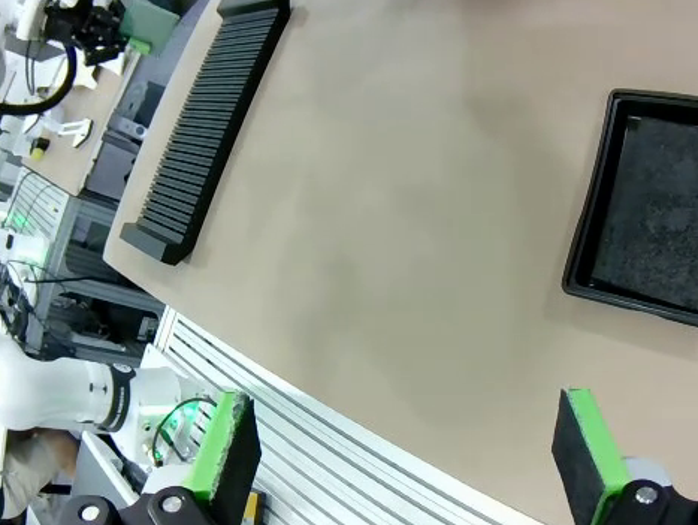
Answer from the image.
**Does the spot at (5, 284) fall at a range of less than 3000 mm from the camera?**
Yes

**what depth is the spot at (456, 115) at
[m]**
0.565 m.

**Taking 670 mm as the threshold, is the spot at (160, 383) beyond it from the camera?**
Yes

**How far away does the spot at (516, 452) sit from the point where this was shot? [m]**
I'd estimate 0.438 m.

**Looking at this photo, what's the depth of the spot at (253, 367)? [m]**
That's 0.906 m.

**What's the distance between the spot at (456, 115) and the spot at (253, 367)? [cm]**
Close to 55.7 cm.

